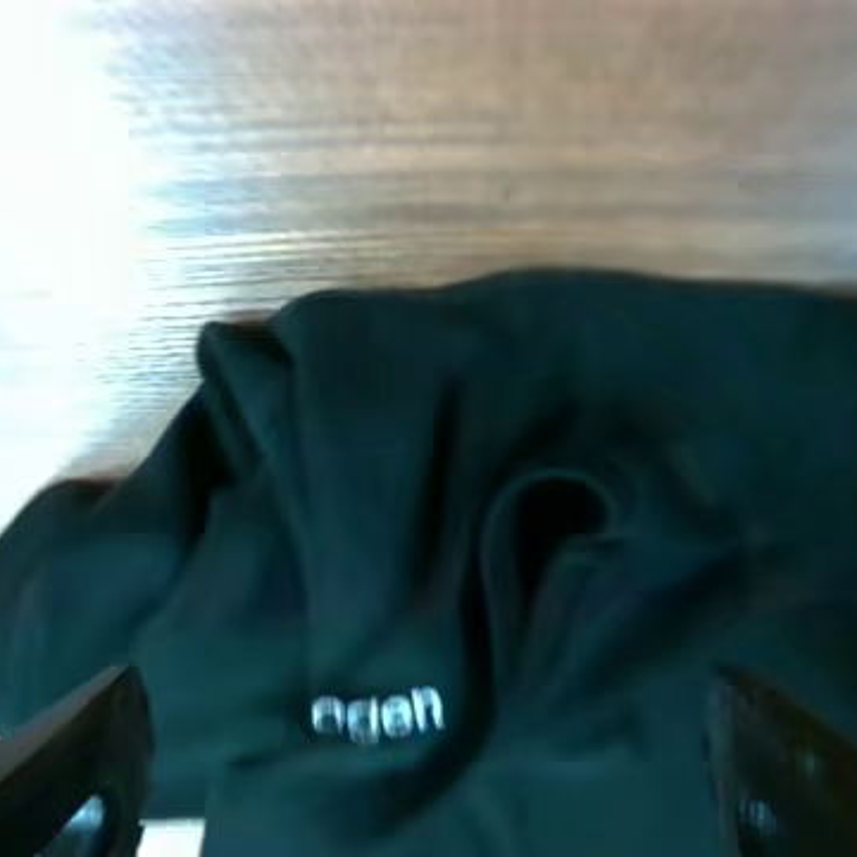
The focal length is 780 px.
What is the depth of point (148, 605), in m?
0.181
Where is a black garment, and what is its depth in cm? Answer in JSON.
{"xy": [524, 491], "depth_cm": 18.5}
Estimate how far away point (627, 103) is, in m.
0.202
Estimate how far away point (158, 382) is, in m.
0.222
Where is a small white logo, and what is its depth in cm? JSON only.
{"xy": [398, 715], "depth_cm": 17.3}
